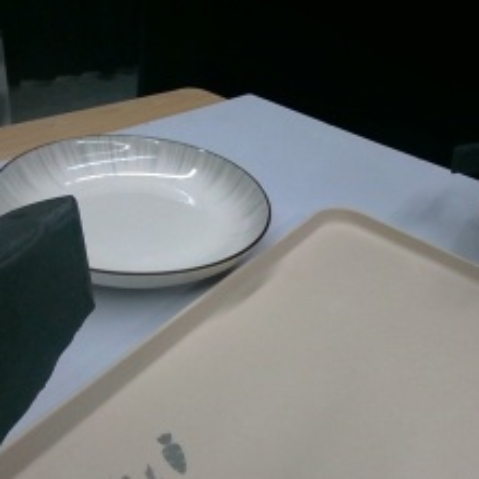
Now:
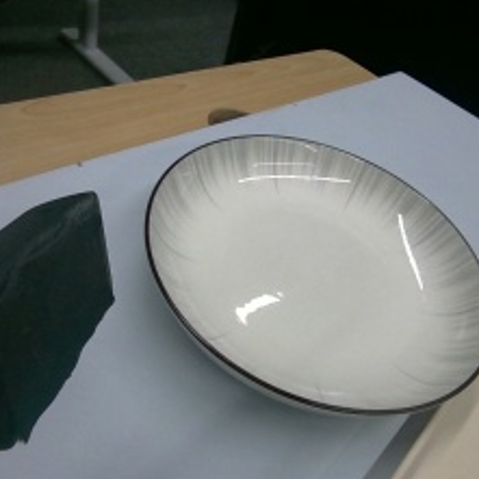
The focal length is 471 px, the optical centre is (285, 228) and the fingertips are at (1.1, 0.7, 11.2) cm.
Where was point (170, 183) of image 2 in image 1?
[14, 169]
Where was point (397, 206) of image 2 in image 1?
[212, 172]
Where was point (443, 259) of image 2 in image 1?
[244, 200]
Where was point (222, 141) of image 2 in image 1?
[61, 141]
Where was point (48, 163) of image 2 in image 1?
out of view
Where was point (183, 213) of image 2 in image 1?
[26, 187]
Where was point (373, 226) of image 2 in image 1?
[198, 189]
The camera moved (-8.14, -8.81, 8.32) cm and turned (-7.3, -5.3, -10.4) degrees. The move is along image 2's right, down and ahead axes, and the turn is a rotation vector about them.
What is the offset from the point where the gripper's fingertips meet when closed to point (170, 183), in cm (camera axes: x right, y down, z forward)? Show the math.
In image 1: (14, 169)
Lens distortion: small
Without the rotation = (14, 169) rotated by (7.3, 5.3, 10.4) degrees = (82, 67)
Disparity in y = 67 − 183 = -116 px
Pixels from centre = 67 − 228 = -161 px
Depth = (focal length × move down − pixels from centre × move ahead) / disparity = (471 × (-8.81) − (-161) × 8.32) / (-116) = (-4149.51 − (-1339.52)) / (-116) = -2809.99 / (-116) = 24.2 cm
Right of the camera = (x − centre x) × depth / focal length = (170 − 285) × 24.2 / 471 = -5.9 cm
Down from the camera = (y − centre y) × depth / focal length = (183 − 228) × 24.2 / 471 = -2.3 cm
Offset = (right, down, depth) − fingertips = (-5.9, -2.3, 24.2) − (1.1, 0.7, 11.2) = (-7.0, -3.0, 13.0) cm
Would closing now pinch that exact spot? no
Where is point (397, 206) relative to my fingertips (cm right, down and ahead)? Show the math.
In image 1: (212, 172)
Lens distortion: small
Without the rotation = (212, 172) rotated by (7.3, 5.3, 10.4) degrees = (272, 102)
Disparity in x = 272 − 397 = -125 px
Pixels from centre = 272 − 285 = -13 px
Depth = (focal length × move right − pixels from centre × move ahead) / disparity = (471 × (-8.14) − (-13) × 8.32) / (-125) = (-3833.94 − (-108.16)) / (-125) = -3725.78 / (-125) = 29.8 cm
Right of the camera = (x − centre x) × depth / focal length = (397 − 285) × 29.8 / 471 = 7.1 cm
Down from the camera = (y − centre y) × depth / focal length = (206 − 228) × 29.8 / 471 = -1.4 cm
Offset = (right, down, depth) − fingertips = (7.1, -1.4, 29.8) − (1.1, 0.7, 11.2) = (6.0, -2.1, 18.6) cm
Would closing now pinch that exact spot? no
